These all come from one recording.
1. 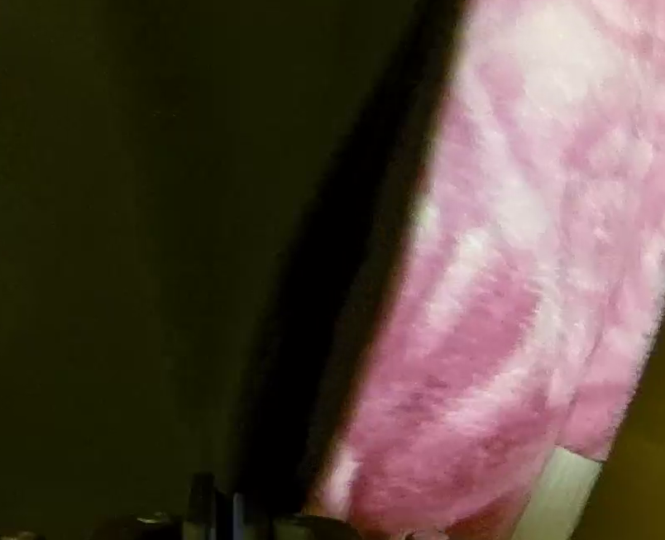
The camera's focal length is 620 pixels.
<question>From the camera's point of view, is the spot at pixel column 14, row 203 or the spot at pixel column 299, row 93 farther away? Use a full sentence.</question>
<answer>Comparing the spot at pixel column 299, row 93 with the spot at pixel column 14, row 203, the object at greater depth is the spot at pixel column 14, row 203.</answer>
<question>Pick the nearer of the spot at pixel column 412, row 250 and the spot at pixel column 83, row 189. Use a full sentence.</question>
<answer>Of the spot at pixel column 412, row 250 and the spot at pixel column 83, row 189, the one in front from the camera's view is the spot at pixel column 412, row 250.</answer>
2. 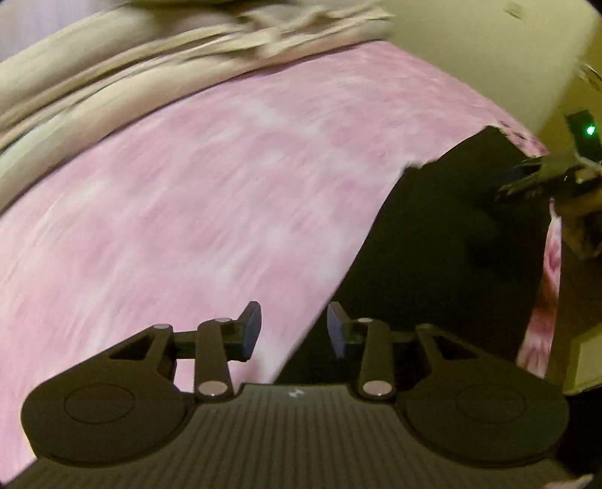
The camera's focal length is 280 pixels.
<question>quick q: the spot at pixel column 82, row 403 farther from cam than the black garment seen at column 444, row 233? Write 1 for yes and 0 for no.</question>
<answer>0</answer>
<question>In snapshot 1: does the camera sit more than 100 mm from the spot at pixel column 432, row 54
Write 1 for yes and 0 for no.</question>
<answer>1</answer>
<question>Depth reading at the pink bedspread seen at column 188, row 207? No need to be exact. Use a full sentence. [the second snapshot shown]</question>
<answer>The image puts the pink bedspread seen at column 188, row 207 at a depth of 335 mm.</answer>
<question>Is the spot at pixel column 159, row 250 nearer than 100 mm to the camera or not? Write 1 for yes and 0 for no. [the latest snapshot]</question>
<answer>0</answer>
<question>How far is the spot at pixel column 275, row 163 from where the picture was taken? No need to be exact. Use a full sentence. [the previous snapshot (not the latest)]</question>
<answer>The camera is separated from the spot at pixel column 275, row 163 by 179 mm.</answer>
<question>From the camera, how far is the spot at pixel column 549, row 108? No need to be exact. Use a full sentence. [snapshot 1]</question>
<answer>The image puts the spot at pixel column 549, row 108 at a depth of 165 mm.</answer>
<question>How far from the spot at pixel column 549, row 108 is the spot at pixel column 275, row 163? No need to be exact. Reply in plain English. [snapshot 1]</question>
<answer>Straight-line distance, the spot at pixel column 275, row 163 to the spot at pixel column 549, row 108: 81 mm.</answer>
